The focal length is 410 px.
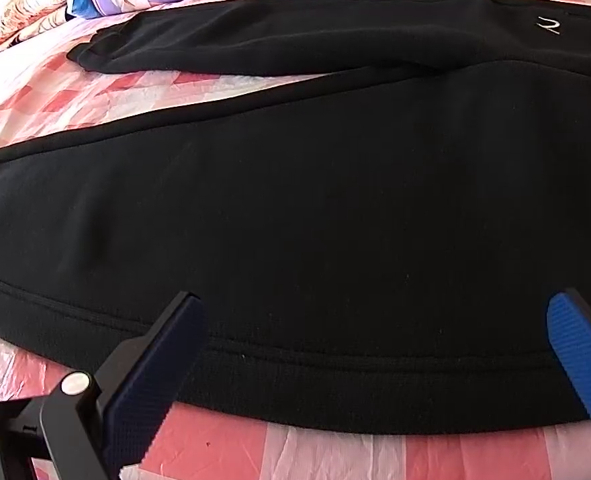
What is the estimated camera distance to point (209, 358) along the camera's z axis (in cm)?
18.4

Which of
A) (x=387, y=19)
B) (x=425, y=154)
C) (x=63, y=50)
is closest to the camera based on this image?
(x=425, y=154)

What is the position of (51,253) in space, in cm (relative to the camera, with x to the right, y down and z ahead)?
(-17.2, 1.6, 25.3)

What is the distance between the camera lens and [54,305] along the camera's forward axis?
0.223 metres

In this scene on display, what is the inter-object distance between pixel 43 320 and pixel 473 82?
1.094 ft

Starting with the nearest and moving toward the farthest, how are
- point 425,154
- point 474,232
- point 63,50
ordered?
1. point 474,232
2. point 425,154
3. point 63,50

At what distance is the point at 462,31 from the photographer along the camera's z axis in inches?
11.74

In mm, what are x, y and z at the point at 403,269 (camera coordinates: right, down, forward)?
(51, 15, 194)

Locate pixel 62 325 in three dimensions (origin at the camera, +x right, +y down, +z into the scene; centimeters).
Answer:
(-13.8, 5.4, 21.1)

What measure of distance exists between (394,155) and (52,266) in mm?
239

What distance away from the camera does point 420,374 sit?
15.9 centimetres

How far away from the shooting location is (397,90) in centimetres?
29.0

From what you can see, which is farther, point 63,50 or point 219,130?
point 63,50

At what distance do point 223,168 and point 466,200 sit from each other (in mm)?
157

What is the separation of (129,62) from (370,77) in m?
0.322

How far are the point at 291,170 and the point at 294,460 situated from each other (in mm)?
171

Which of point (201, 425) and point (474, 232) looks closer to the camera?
point (201, 425)

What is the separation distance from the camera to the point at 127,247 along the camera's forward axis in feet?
0.794

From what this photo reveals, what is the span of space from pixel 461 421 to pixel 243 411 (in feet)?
0.290

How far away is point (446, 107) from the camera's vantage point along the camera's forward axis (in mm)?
266

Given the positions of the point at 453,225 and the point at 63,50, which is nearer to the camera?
the point at 453,225

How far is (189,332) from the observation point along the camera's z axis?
0.108 metres

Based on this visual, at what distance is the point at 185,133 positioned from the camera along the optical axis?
1.022ft
